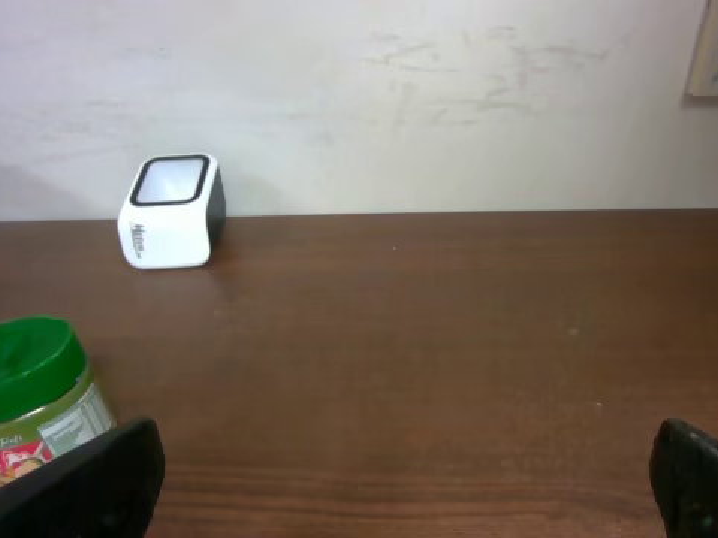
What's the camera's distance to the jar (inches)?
Its depth is about 9.5 inches.

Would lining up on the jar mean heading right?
Nope.

